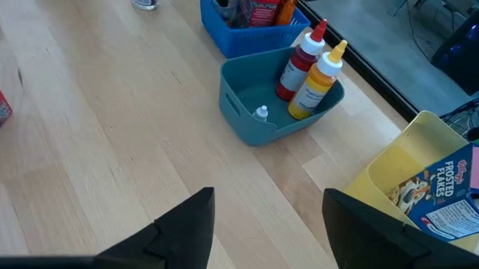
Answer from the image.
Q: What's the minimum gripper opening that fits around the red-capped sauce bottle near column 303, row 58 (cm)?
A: 2.7 cm
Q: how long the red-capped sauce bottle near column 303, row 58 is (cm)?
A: 11.1 cm
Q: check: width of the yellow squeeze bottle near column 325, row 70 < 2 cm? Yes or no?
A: no
